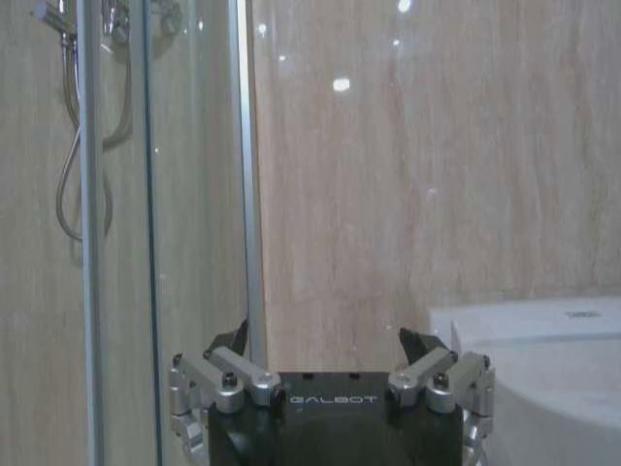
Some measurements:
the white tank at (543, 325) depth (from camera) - 467 mm
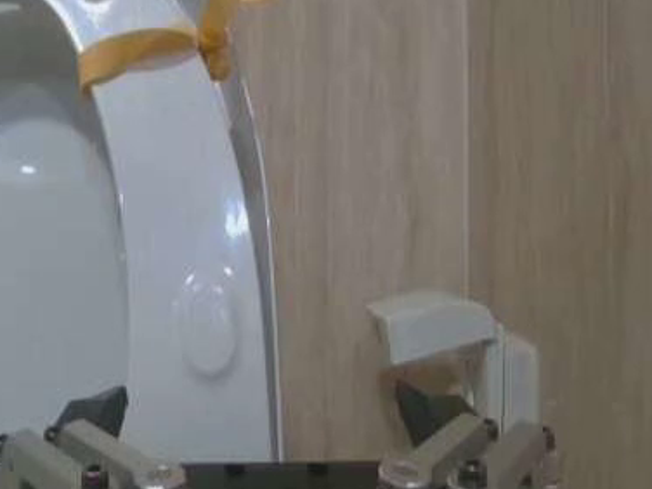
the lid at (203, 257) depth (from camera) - 333 mm
